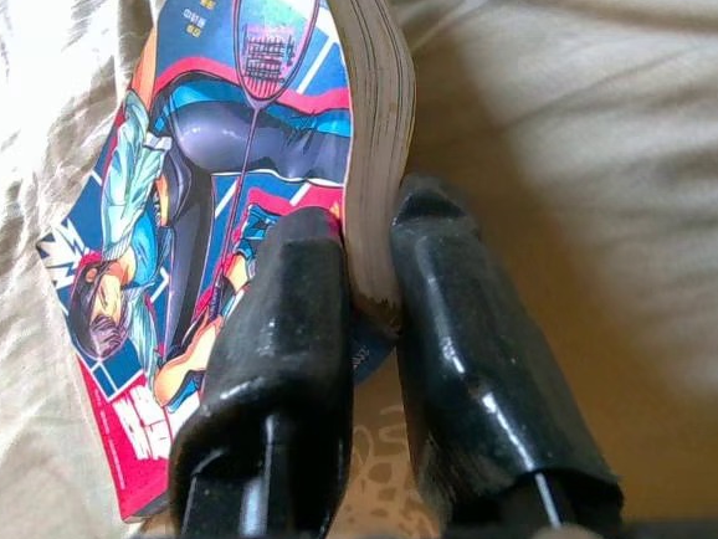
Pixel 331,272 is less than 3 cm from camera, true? No.
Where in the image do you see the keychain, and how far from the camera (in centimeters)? I'd need a view that shows the keychain, and this one doesn't.
